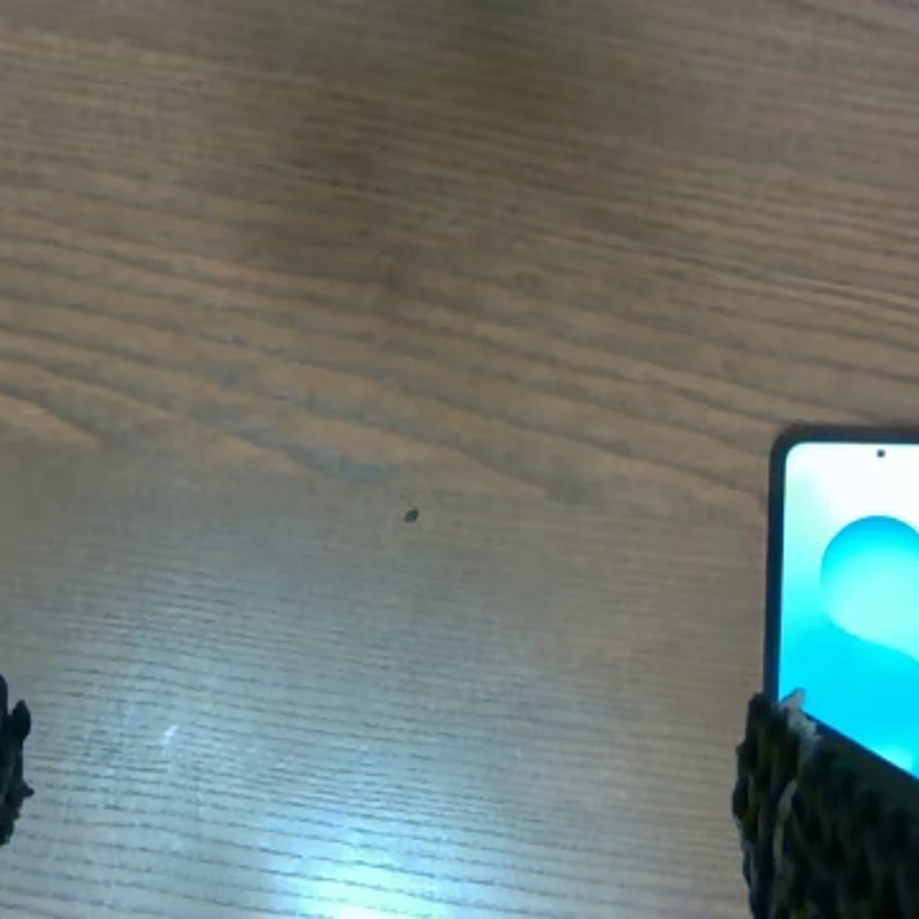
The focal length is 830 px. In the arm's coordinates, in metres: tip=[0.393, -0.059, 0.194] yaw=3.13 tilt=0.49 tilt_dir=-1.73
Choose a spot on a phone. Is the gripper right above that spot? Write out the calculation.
Phone: at (876, 486)
Spot straight below the gripper: (338, 569)
Offset right in the image: about 0.195 m
Offset up in the image: about 0.031 m
Image right, in the arm's axes = (cos(yaw), sin(yaw)) = (cos(3.13), sin(3.13)) = (-1.000, 0.012)
Image up, in the arm's axes = (-sin(yaw), cos(yaw)) = (-0.012, -1.000)
Move = offset right * image right + offset up * image up = 0.195 * (-1.000, 0.012) + 0.031 * (-0.012, -1.000) = (-0.195, -0.029) m
Goal = tip + move = (0.393, -0.059) + (-0.195, -0.029) = (0.198, -0.088) m
Distance to move = sqrt((-0.195)^2 + (-0.029)^2) = 0.197 m
Lined up (within 0.02 m)? 0.197 >= 0.02, so no
